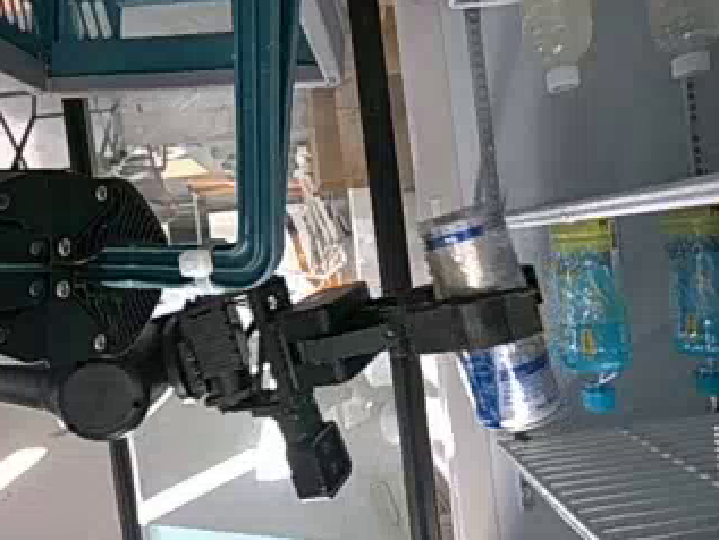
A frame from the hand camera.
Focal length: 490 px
The surface at (295, 318) appears at a camera distance of 33.4 cm.
From the camera's viewpoint, the closer of the surface at (425, 495) and the surface at (223, 180) is the surface at (425, 495).
Between the surface at (404, 85) and the surface at (681, 491), the lens is nearest to the surface at (681, 491).
A string stretched from the surface at (295, 318) to the surface at (425, 495) would measure 44.4 cm.
The surface at (314, 107) is at a depth of 75.2 cm.
Relative to the camera, the surface at (590, 400) sits at a depth of 54.1 cm.
Straight-line distance, the surface at (314, 107) to the surface at (223, 180): 20.0 cm.
Measured in 3D, the distance from the surface at (681, 491) to the surface at (404, 85) is 58.2 cm.
